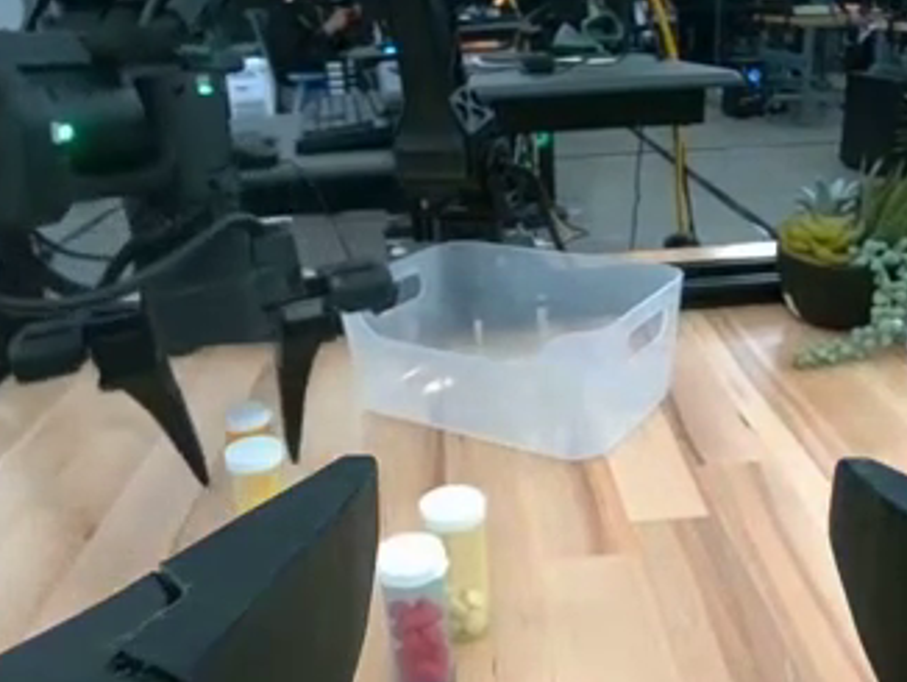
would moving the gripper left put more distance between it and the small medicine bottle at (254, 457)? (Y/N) N
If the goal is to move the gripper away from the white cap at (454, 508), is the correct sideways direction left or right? right
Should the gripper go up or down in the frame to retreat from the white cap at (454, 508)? up
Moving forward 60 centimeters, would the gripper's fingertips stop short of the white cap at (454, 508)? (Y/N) N
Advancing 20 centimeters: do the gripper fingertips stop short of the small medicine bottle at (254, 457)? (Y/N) Y
